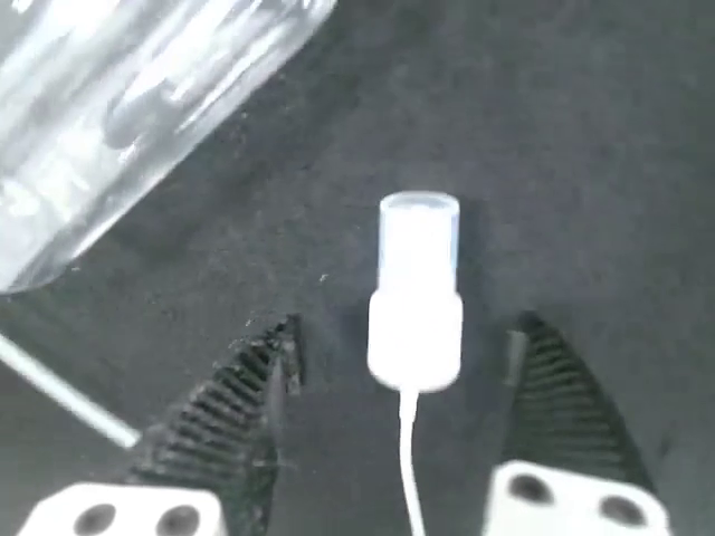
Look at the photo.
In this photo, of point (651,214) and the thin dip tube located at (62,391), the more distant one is the thin dip tube located at (62,391).
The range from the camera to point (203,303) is 0.14 meters.
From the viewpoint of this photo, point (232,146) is 0.12 meters away.
